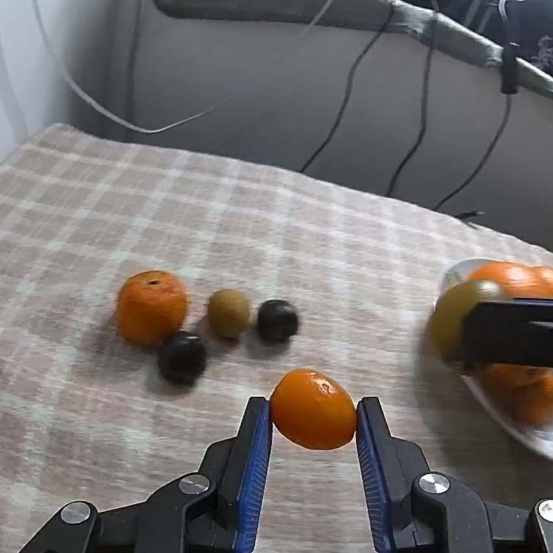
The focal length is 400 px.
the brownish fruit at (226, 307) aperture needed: 1 inch.
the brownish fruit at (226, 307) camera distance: 8 inches.
